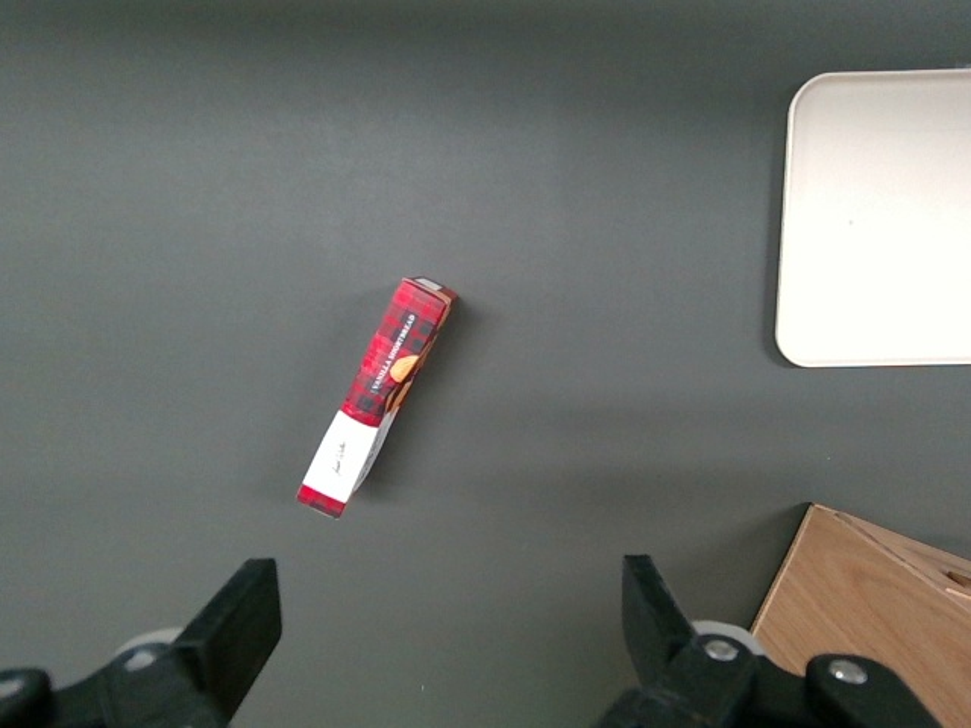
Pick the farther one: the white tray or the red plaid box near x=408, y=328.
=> The white tray.
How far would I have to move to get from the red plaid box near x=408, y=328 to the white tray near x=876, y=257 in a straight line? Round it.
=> Approx. 45 centimeters.
